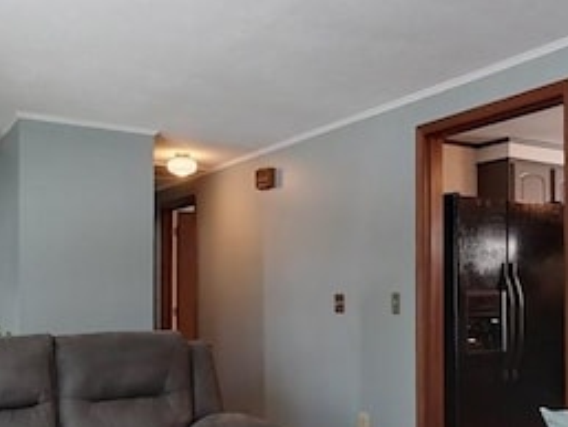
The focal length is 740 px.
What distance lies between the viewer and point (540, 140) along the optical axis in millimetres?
4841

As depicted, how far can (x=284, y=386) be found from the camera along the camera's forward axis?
5.34 meters

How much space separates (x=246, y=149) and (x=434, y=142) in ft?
6.22

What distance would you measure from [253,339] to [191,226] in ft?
6.87

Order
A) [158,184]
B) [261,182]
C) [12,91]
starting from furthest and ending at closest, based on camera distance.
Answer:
[158,184] → [261,182] → [12,91]

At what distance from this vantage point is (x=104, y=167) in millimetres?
5020

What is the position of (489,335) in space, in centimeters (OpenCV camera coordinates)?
(119, 71, 415)

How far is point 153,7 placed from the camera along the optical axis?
306 centimetres

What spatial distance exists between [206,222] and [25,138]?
2036mm

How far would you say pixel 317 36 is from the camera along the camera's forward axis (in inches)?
131

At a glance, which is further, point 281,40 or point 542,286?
point 542,286

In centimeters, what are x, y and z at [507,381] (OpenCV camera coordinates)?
(131, 99, 417)

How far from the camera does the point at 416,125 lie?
4.20 meters

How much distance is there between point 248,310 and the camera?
586 cm

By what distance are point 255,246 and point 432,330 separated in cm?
209

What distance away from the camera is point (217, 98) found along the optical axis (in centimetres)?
434

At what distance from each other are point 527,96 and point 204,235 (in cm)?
365

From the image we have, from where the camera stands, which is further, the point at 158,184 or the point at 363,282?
the point at 158,184

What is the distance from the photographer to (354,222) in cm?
466

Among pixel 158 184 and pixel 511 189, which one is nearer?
pixel 511 189

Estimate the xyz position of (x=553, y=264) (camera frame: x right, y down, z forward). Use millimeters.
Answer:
(1692, 322, 4503)

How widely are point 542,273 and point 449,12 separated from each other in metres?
2.06

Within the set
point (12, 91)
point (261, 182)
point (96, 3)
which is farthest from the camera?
point (261, 182)
